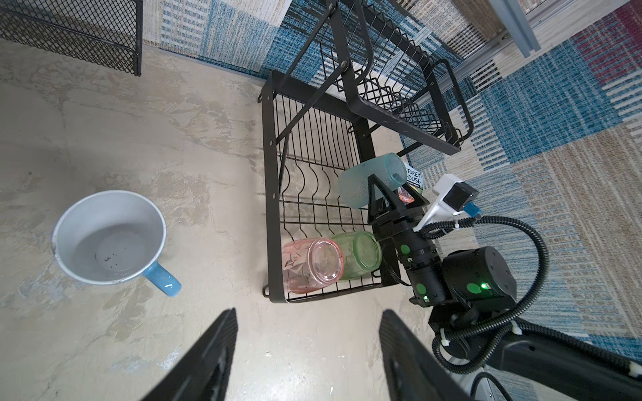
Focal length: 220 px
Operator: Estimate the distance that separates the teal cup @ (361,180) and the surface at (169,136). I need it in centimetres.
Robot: 33.9 cm
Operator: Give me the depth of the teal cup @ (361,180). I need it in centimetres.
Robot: 42.9 cm
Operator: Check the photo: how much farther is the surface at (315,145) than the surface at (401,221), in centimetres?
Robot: 18.4 cm
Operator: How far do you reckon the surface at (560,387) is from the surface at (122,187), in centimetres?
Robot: 61.2 cm
